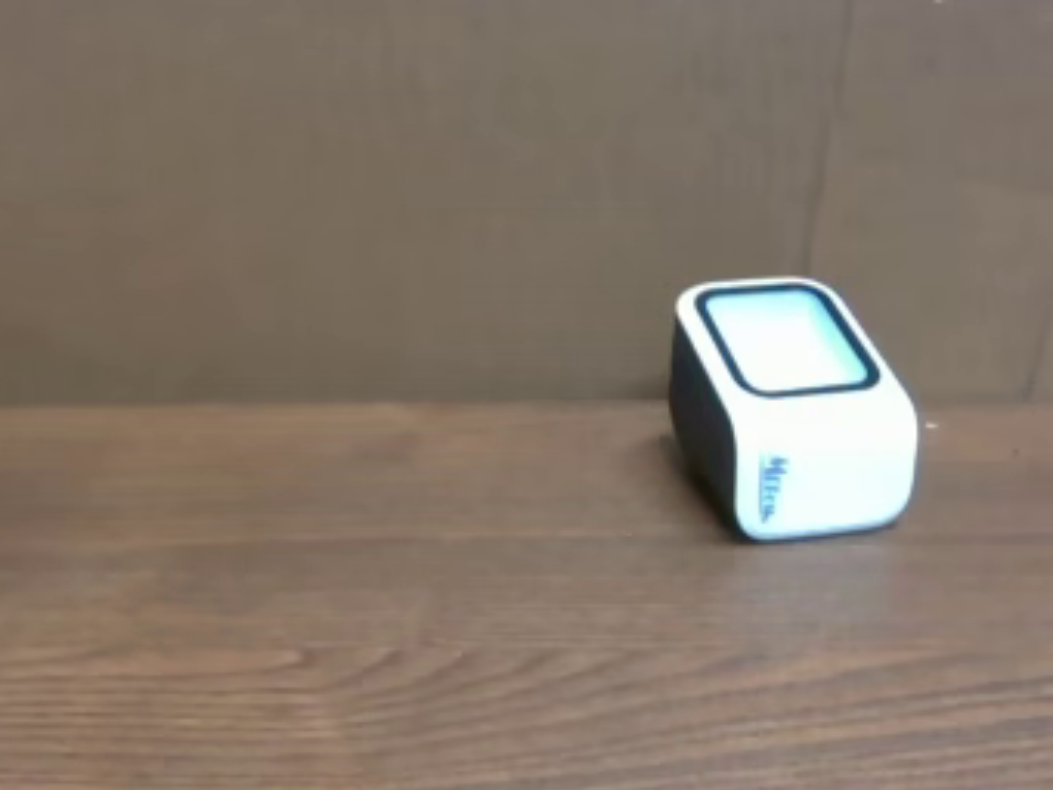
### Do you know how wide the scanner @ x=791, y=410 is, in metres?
Somewhere near 0.116m.

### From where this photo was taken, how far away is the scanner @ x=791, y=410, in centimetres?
Maybe 44.9cm.

